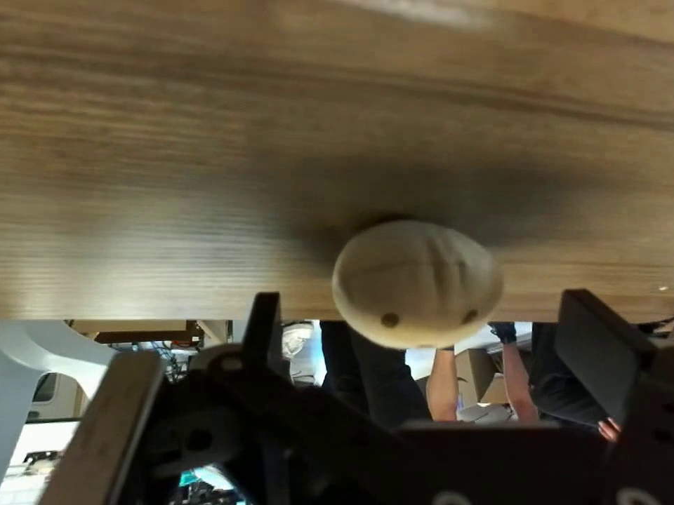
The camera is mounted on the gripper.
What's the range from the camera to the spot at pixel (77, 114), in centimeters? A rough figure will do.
11 centimeters
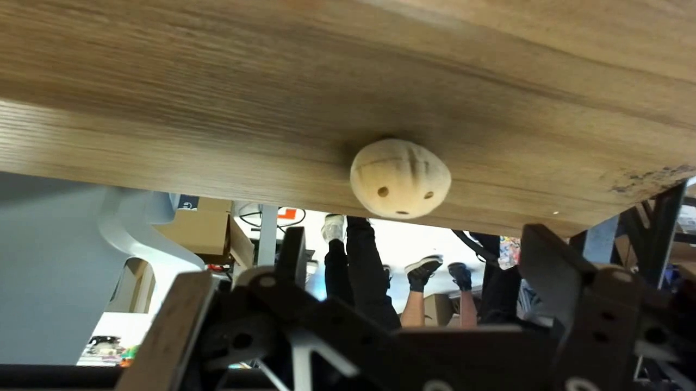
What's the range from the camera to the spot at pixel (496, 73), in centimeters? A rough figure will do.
16 centimeters
